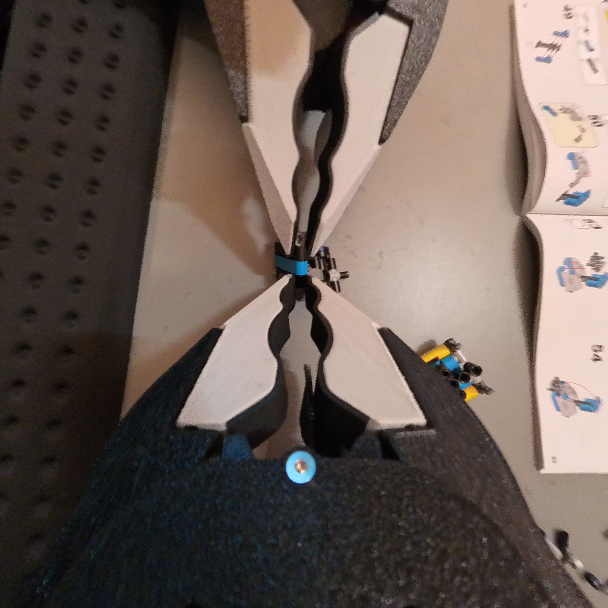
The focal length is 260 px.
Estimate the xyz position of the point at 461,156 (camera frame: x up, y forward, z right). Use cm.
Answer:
(11.2, 19.5, 12.0)

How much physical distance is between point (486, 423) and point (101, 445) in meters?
0.257

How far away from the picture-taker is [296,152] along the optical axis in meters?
0.114

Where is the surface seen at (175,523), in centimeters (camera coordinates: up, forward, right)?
(-3.8, 4.4, -2.2)

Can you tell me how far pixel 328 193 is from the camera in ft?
0.411

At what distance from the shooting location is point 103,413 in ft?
0.533

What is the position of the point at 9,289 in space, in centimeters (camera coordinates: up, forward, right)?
(0.9, 15.6, -18.0)

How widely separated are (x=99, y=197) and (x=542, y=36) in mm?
349

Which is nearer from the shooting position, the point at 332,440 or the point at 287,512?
the point at 287,512

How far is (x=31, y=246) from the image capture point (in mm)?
159

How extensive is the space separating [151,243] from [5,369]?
0.112 meters

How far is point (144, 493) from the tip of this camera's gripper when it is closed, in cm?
11.9

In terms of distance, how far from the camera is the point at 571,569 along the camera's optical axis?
17.2cm

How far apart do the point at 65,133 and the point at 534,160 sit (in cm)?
32.0

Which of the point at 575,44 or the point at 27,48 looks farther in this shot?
the point at 575,44

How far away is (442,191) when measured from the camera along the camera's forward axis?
192mm

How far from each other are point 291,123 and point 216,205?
97 millimetres

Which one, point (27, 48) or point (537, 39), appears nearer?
point (27, 48)

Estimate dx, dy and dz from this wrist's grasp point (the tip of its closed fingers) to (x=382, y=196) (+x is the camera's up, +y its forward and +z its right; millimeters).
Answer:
(65, 39, 60)

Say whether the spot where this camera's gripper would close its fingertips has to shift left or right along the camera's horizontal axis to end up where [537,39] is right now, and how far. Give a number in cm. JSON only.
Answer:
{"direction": "right", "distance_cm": 18.3}

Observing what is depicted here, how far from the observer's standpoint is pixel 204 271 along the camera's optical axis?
182mm

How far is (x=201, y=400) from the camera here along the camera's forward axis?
6.9cm

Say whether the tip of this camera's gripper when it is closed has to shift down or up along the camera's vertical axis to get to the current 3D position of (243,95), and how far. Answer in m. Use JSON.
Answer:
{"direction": "up", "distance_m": 0.067}

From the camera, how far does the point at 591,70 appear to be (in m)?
0.197

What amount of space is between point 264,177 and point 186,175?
10.1 centimetres

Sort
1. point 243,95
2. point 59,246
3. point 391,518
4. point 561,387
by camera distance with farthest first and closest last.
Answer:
point 561,387, point 59,246, point 243,95, point 391,518

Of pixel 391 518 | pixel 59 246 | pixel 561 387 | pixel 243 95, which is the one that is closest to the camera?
pixel 391 518
